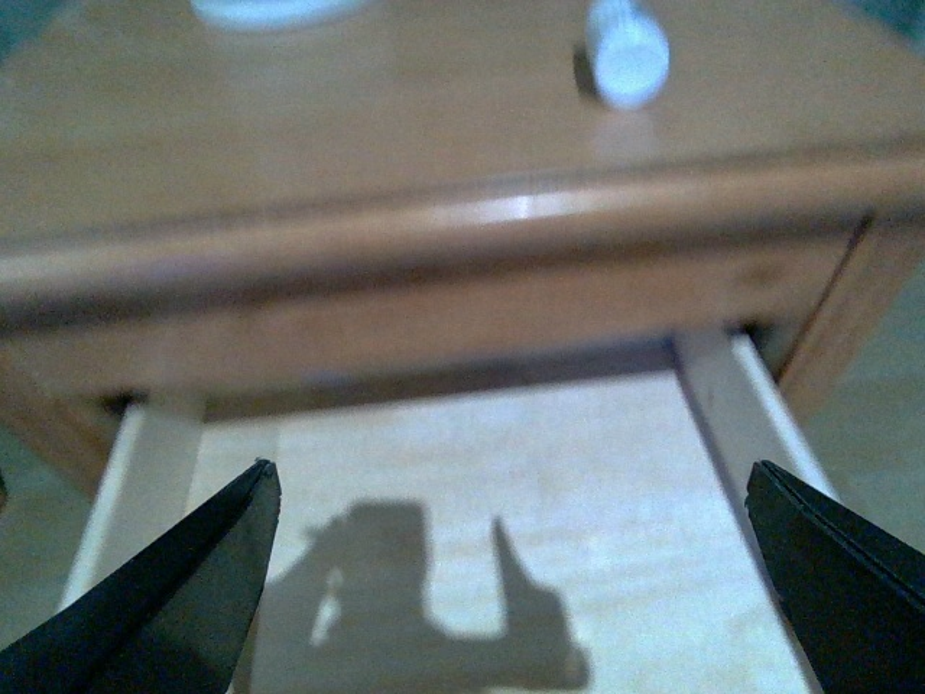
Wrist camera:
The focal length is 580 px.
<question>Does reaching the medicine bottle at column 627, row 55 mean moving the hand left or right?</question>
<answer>right</answer>
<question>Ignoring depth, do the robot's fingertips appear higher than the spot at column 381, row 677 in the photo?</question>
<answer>yes</answer>
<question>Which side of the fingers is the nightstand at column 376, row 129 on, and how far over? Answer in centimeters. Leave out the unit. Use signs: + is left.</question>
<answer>4.1</answer>
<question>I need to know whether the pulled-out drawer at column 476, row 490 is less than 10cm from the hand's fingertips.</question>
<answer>no</answer>
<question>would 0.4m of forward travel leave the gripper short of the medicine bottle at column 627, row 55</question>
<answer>no</answer>
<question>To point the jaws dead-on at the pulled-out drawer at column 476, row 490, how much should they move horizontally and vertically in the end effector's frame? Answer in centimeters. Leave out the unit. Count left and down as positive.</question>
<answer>0.1, 16.2</answer>
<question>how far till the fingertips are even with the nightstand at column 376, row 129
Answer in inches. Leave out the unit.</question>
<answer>6.1</answer>
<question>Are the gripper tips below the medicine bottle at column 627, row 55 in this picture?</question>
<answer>yes</answer>
